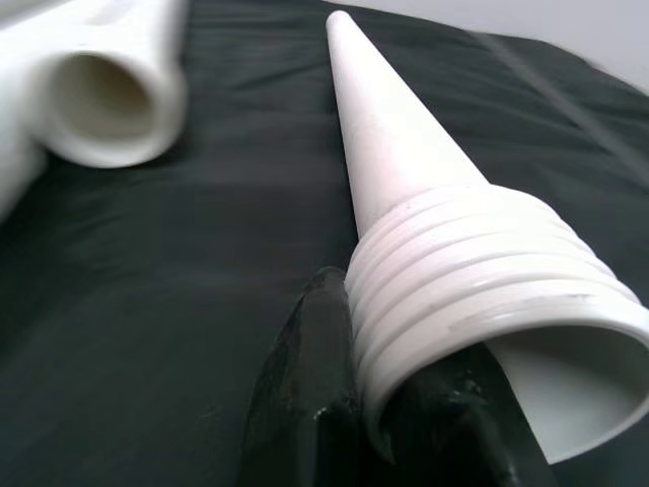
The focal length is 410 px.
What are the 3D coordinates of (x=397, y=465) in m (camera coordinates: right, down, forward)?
(0.011, 0.035, 0.063)

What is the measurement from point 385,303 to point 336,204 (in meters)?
0.097

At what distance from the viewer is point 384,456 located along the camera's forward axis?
0.218 feet

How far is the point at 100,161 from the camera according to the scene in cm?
14.8

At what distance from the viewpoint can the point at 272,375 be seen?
0.207 ft

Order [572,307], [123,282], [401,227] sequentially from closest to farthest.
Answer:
1. [572,307]
2. [401,227]
3. [123,282]

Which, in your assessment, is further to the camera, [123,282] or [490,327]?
[123,282]

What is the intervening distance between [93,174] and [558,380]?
16.2cm

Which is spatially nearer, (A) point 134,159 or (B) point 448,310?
(B) point 448,310

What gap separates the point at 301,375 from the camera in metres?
0.057

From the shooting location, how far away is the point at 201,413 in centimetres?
8.6

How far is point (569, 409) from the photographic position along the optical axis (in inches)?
2.98

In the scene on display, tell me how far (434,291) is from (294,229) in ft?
0.295

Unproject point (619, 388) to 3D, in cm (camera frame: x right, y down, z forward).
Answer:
(5.0, 2.5, 7.0)

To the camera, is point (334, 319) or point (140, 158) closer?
point (334, 319)

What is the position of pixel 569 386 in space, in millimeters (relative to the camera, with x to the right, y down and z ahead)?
(46, 28, 77)

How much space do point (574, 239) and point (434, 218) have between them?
0.078 feet

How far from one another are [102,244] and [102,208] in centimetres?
1.8

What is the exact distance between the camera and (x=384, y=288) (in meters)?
0.070

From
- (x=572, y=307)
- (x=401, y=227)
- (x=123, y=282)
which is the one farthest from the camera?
(x=123, y=282)

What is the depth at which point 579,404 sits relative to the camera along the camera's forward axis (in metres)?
0.075

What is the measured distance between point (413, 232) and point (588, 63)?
1.694ft

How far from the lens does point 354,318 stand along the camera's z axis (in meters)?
0.072
